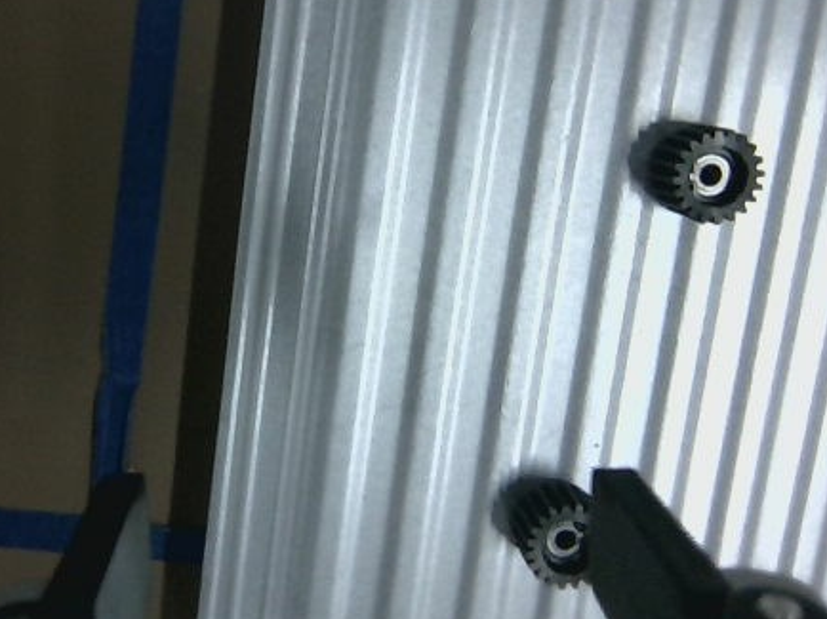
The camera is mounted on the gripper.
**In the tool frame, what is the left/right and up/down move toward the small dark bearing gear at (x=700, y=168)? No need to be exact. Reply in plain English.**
Shift 77 mm to the right and 57 mm up.

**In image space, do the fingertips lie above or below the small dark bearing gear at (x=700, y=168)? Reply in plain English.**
The fingertips appear below the small dark bearing gear at (x=700, y=168) in the frame.

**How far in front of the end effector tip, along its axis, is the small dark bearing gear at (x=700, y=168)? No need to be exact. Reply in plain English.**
44 mm.

